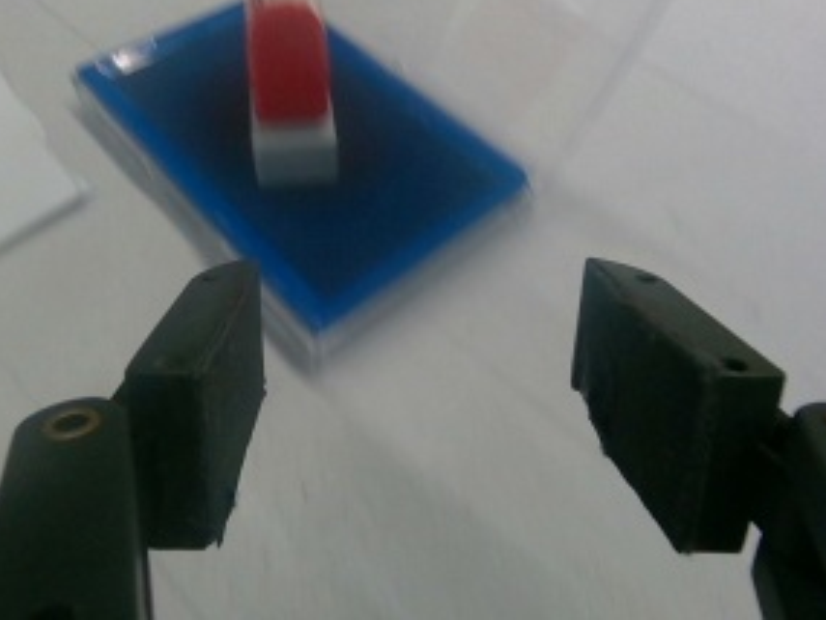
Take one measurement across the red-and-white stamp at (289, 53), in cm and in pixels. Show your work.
Real span: about 2.2 cm
Edges: (246, 58), (330, 50)
Apparent span = sqrt((330 - 246)^2 + (58 - 50)^2) = 84 px
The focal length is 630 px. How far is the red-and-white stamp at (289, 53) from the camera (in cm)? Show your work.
Distance = focal length * real span / apparent span = 630 * 2.2 / 84 = 16.5 cm
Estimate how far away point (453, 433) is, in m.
0.161
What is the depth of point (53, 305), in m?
0.178
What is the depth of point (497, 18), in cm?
26.4
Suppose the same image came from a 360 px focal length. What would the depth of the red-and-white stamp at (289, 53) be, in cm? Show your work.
Distance = focal length * real span / apparent span = 360 * 2.2 / 84 = 9.4 cm
